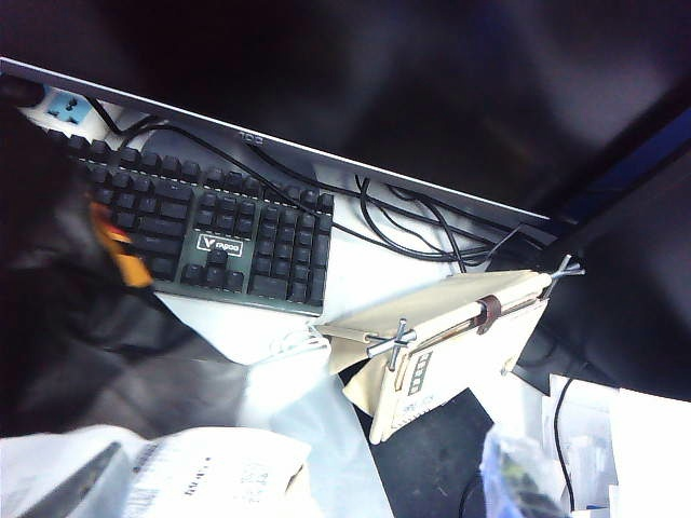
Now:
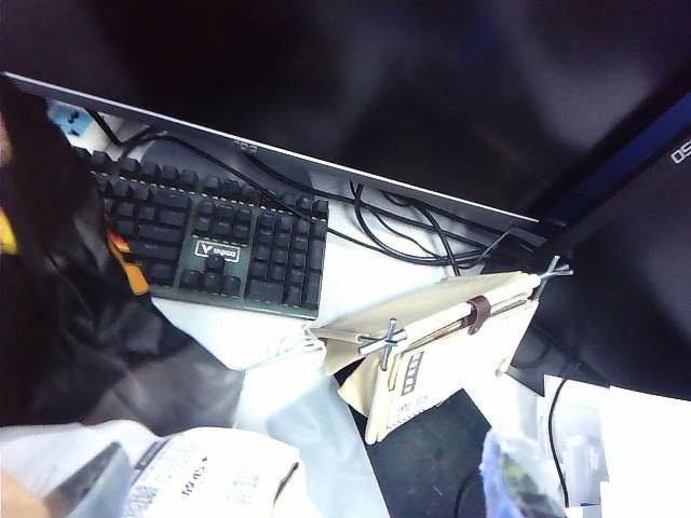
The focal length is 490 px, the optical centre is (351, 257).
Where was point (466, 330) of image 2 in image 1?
[476, 330]
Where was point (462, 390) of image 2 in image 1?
[468, 389]
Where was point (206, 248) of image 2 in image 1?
[209, 242]
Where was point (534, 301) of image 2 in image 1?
[544, 301]
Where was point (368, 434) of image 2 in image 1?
[373, 434]
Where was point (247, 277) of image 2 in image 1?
[251, 273]
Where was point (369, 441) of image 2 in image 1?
[374, 441]
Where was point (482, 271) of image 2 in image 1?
[488, 268]
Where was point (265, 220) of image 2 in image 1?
[268, 214]
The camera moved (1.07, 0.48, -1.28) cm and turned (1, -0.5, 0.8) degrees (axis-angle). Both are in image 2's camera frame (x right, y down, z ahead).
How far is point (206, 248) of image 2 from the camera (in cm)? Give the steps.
Same point in image 1: (209, 242)
Lens distortion: small
Corrected for the turn = (209, 242) rotated by (-1, 0.5, -0.8) degrees = (214, 253)
Disparity in x = 214 − 206 = 8 px, too small to triangulate
Depth by eye ≈ 49.9 cm
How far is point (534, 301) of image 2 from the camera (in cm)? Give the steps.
Same point in image 1: (544, 301)
Lens distortion: small
Corrected for the turn = (544, 301) rotated by (-1, 0.5, -0.8) degrees = (550, 307)
Disparity in x = 550 − 534 = 16 px
Pixels from centre = 550 − 351 = 199 px
Depth = (focal length × move right − pixels from centre × move ahead) / disparity = (490 × 1.07 − 199 × (-1.28)) / 16 = (524.3 − (-254.72)) / 16 = 779.02 / 16 = 48.7 cm
